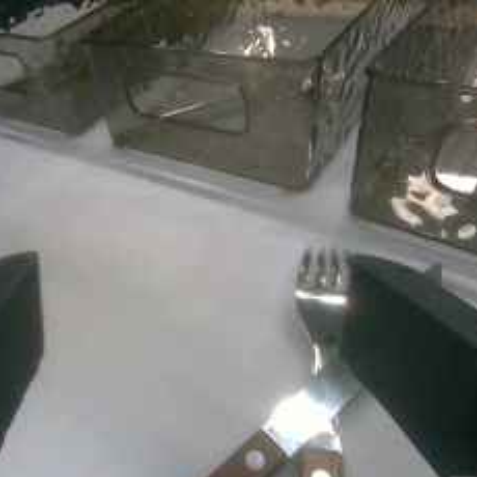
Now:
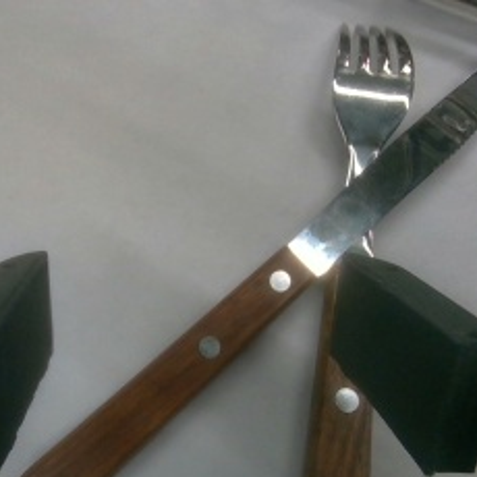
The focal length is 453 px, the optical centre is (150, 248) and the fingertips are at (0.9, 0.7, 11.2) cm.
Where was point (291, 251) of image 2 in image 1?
[265, 433]
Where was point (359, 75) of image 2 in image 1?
[317, 287]
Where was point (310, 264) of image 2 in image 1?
[282, 444]
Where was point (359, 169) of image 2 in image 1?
[322, 363]
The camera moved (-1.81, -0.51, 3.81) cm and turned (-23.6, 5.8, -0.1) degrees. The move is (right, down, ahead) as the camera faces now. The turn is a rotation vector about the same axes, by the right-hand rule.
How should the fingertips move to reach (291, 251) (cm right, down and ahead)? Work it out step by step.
In image 1: (265, 433)
Lens distortion: small
Corrected for the turn = (265, 433) rotated by (23.6, -5.8, 0.1) degrees = (210, 236)
Disparity in x = 210 − 291 = -81 px
Pixels from centre = 210 − 150 = 60 px
Depth = (focal length × move right − pixels from centre × move ahead) ÷ disparity = (453 × (-1.81) − 60 × 3.81) ÷ (-81) = (-819.93 − 228.6) ÷ (-81) = -1048.53 ÷ (-81) = 12.9 cm
Right of the camera = (x − centre x) × depth ÷ focal length = (291 − 150) × 12.9 ÷ 453 = 4.0 cm
Down from the camera = (y − centre y) × depth ÷ focal length = (251 − 248) × 12.9 ÷ 453 = 0.1 cm
Offset = (right, down, depth) − fingertips = (4.0, 0.1, 12.9) − (0.9, 0.7, 11.2) = (3.1, -0.6, 1.7) cm
Between the fingers? no
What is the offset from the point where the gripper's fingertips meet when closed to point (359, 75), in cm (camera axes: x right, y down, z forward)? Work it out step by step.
In image 1: (317, 287)
Lens distortion: small
Corrected for the turn = (317, 287) rotated by (23.6, -5.8, 0.1) degrees = (273, 97)
Disparity in x = 273 − 359 = -86 px
Pixels from centre = 273 − 150 = 123 px
Depth = (focal length × move right − pixels from centre × move ahead) ÷ disparity = (453 × (-1.81) − 123 × 3.81) ÷ (-86) = (-819.93 − 468.63) ÷ (-86) = -1288.56 ÷ (-86) = 15.0 cm
Right of the camera = (x − centre x) × depth ÷ focal length = (359 − 150) × 15.0 ÷ 453 = 6.9 cm
Down from the camera = (y − centre y) × depth ÷ focal length = (75 − 248) × 15.0 ÷ 453 = -5.7 cm
Offset = (right, down, depth) − fingertips = (6.9, -5.7, 15.0) − (0.9, 0.7, 11.2) = (6.0, -6.4, 3.8) cm
Between the fingers? no
